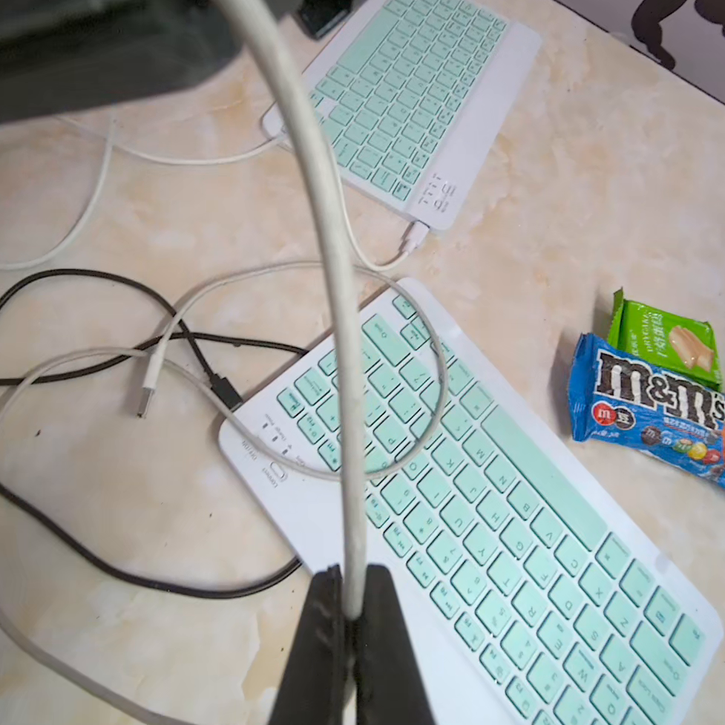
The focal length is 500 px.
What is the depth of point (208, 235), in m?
0.31
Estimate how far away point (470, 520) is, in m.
0.26
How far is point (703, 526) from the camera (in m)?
0.29
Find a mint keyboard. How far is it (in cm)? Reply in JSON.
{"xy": [389, 100], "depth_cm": 38.8}
